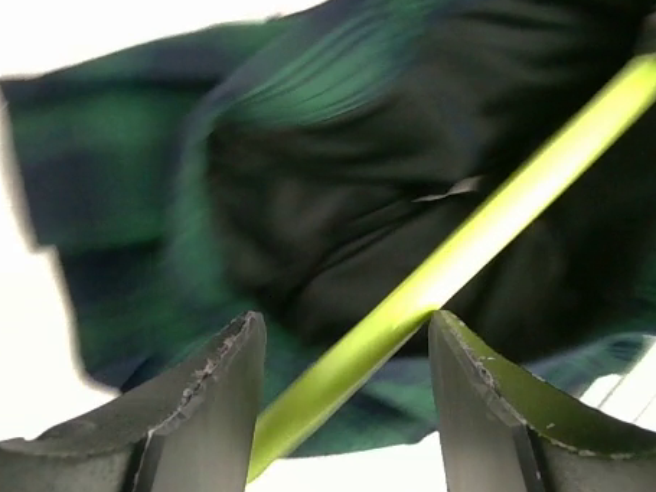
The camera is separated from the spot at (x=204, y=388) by 9.3 centimetres.
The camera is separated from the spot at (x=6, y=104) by 33.0 centimetres.
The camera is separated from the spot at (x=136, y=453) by 6.3 centimetres.
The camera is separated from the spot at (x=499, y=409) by 8.2 centimetres.
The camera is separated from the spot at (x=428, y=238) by 30.4 centimetres.
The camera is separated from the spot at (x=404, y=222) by 30.5 centimetres.
